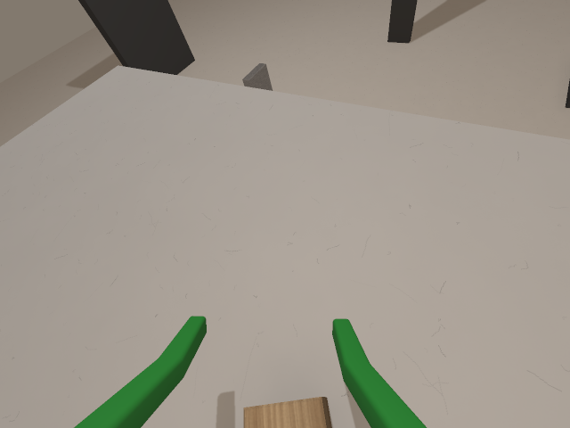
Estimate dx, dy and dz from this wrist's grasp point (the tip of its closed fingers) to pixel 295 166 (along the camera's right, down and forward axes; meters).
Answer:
(0.017, -0.099, 0.105)

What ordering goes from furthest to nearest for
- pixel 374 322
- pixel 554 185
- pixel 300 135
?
pixel 300 135 → pixel 554 185 → pixel 374 322

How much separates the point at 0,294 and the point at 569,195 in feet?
1.418

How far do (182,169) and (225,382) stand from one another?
0.636 ft

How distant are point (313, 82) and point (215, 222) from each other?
5.553 feet

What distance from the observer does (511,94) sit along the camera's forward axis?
4.166 ft

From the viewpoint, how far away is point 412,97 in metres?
1.402

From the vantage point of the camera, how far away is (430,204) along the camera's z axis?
189mm

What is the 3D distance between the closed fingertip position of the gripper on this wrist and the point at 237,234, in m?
0.090

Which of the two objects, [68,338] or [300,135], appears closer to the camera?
[68,338]

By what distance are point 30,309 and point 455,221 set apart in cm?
32.1

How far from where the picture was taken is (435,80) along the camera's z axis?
1443mm

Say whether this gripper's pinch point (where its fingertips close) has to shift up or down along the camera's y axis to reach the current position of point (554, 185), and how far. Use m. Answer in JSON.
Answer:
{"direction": "up", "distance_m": 0.075}

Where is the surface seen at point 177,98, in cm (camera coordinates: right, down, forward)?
(-14.2, -15.3, 35.2)

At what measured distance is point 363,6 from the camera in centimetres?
215.8

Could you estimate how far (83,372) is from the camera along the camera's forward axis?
17.1 centimetres

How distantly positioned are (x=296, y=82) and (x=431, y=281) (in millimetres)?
1790

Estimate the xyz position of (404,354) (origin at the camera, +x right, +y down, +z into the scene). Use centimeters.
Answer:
(6.4, 7.5, 14.2)

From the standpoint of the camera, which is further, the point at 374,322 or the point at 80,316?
the point at 80,316

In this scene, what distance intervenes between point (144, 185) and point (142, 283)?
4.21 inches

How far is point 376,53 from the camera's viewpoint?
1722mm

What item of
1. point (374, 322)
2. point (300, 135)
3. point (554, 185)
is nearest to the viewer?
point (374, 322)

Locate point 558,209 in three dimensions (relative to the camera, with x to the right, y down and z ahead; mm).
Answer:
(175, -3, 169)

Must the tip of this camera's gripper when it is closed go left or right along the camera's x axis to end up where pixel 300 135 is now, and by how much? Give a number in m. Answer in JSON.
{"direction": "right", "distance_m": 0.023}

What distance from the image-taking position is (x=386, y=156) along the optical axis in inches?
8.77

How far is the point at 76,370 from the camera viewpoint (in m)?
0.172
